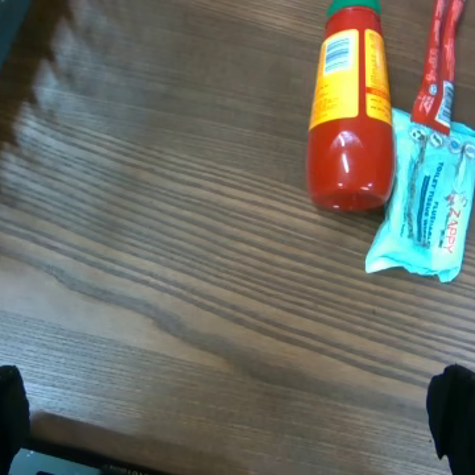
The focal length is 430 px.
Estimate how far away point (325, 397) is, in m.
0.326
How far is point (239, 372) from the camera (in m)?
0.326
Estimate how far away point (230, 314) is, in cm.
32.9
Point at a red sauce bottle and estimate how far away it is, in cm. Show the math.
Pixel: (352, 139)
Edges: (313, 105), (389, 105)
Apparent size = 389 - 313 = 76 px
Real size ≈ 5.1 cm
Distance = focal length × real size / apparent size = 430 × 5.1 / 76 = 28.9 cm
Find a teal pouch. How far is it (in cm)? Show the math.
Pixel: (420, 239)
Edges: (412, 272), (437, 131)
Apparent size = √((437 - 412)² + (272 - 131)²) = 143 px
Real size ≈ 10.4 cm
Distance = focal length × real size / apparent size = 430 × 10.4 / 143 = 31.3 cm
